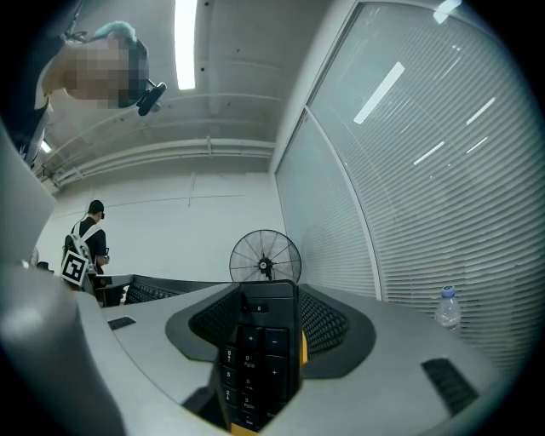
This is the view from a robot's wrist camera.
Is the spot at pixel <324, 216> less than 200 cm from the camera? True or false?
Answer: true
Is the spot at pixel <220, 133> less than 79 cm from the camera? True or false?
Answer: false
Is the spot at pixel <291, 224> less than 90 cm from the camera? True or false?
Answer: false
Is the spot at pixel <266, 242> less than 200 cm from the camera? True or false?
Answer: true
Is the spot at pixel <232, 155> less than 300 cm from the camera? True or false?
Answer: true
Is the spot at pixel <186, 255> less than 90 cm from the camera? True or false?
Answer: false
